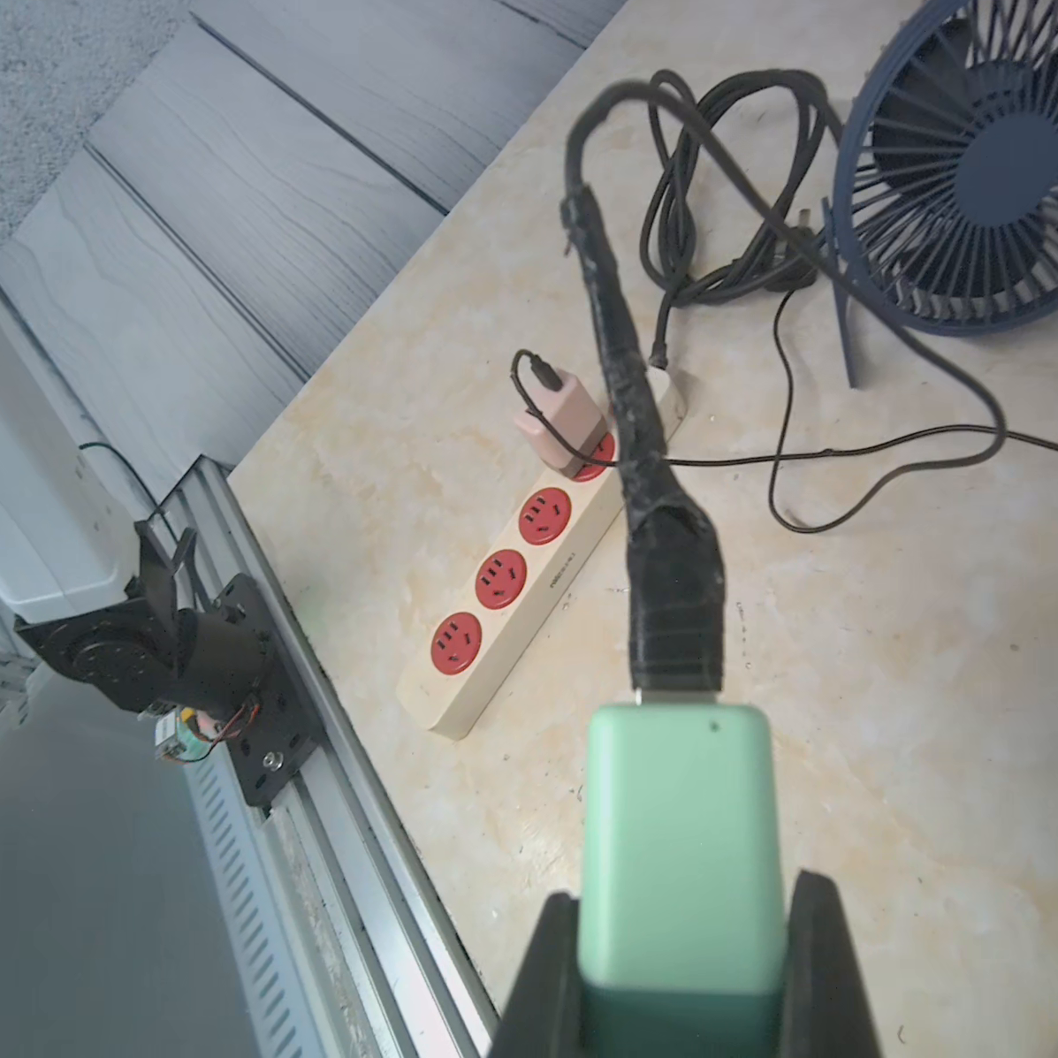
Q: If a portrait-mode effect kept the foreground crisp and blurred the background, which of the cream power strip or the dark blue fan would end up blurrier?
A: the cream power strip
Q: If the dark blue fan were pushed sideways toward the image's middle, would it go right or left?
A: left
Q: If you sort the dark blue fan and the cream power strip by x ascending, which is at index 0, the cream power strip or the dark blue fan?
A: the cream power strip
Q: When painting this scene from back to front, would the cream power strip be painted before the dark blue fan?
A: yes
Q: If this image were a map with north pointing down, which of the cream power strip or the dark blue fan would lie further north?
A: the cream power strip
